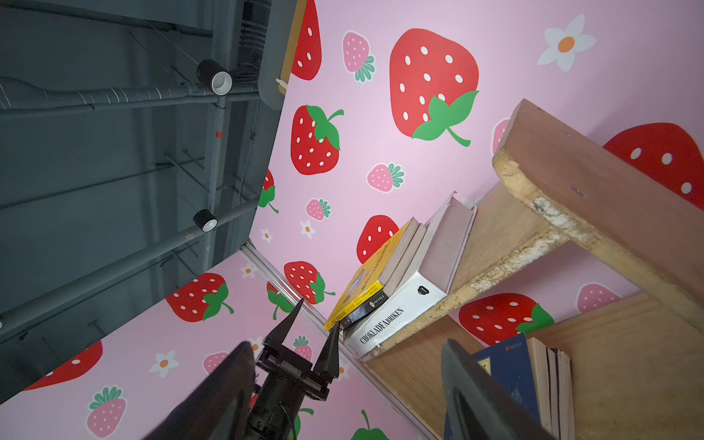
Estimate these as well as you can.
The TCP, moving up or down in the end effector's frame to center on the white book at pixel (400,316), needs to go 15.9cm down.
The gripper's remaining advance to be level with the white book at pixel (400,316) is 16.2cm.
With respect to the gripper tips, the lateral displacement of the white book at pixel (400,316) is 6.8cm right.
